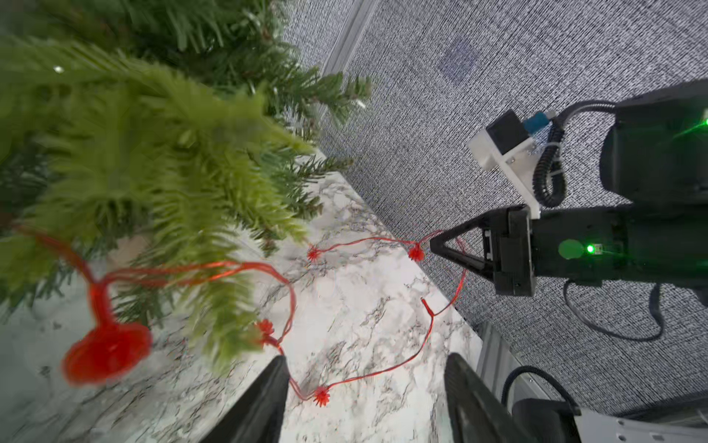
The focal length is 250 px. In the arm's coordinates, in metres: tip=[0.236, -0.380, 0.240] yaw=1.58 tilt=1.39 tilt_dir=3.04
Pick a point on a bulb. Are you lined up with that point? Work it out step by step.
Bulb: pixel (322, 395)
Where the gripper would land if it went straight down: below the picture
Offset right in the picture ≈ 0.090 m
Offset up in the picture ≈ 0.069 m
Picture right, in the arm's axes = (cos(yaw), sin(yaw)) = (cos(1.58), sin(1.58)) = (-0.009, 1.000)
Picture up, in the arm's axes = (-sin(yaw), cos(yaw)) = (-1.000, -0.009)
Move = offset right × picture right + offset up × picture up = 0.090 × (-0.009, 1.000) + 0.069 × (-1.000, -0.009) = (-0.070, 0.089) m
Goal = tip + move = (0.236, -0.380) + (-0.070, 0.089) = (0.166, -0.291) m
Length of the move = √((-0.070)² + 0.089²) = 0.113 m
Lined up (within 0.02 m)? 0.113 ≥ 0.02, so no
